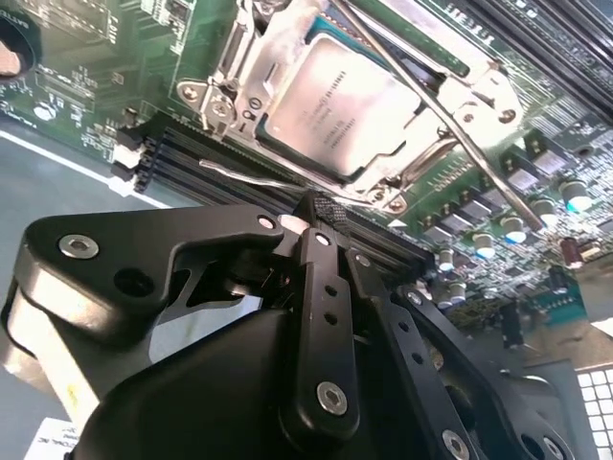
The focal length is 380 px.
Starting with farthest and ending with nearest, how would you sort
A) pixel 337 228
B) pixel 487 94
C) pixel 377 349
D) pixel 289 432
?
pixel 337 228
pixel 487 94
pixel 377 349
pixel 289 432

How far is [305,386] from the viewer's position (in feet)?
0.206

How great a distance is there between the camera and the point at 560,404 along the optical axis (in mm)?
177

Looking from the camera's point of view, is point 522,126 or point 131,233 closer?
point 131,233

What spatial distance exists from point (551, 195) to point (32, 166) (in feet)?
0.699

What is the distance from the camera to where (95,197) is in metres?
0.168

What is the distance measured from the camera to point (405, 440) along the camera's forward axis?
0.065 m

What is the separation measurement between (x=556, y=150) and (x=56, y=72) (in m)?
0.181

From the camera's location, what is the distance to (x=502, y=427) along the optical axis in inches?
3.24

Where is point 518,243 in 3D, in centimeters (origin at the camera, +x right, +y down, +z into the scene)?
(9.6, 0.7, 16.9)

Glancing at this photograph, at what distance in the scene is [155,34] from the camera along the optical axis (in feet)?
0.399

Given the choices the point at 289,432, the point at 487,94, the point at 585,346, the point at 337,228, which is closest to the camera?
the point at 289,432

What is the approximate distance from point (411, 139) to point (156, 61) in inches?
3.60

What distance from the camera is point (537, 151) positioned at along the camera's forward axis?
126 millimetres

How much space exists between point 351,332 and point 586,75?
10.0cm

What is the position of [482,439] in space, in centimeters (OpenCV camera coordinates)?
(4.0, 4.8, 8.6)

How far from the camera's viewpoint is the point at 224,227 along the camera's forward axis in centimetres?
9.9

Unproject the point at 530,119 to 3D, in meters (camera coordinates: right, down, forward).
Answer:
(0.073, -0.036, 0.122)

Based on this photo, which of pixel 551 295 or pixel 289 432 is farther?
pixel 551 295

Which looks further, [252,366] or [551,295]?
[551,295]

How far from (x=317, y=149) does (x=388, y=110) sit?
2.9 cm

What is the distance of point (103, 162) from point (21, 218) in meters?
0.042

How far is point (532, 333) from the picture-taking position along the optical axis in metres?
0.198
